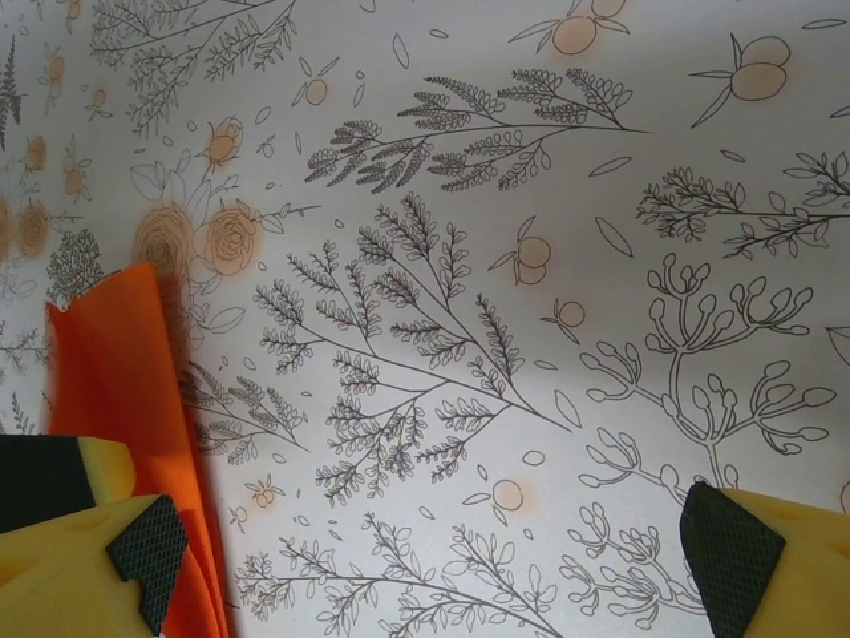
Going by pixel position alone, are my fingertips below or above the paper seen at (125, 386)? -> Below.
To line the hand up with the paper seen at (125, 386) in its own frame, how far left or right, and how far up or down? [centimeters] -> Left: 13.0 centimetres, then down: 4.7 centimetres.
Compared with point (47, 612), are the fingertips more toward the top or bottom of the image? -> Top.
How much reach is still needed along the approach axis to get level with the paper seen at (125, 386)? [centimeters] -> 11.8 centimetres.
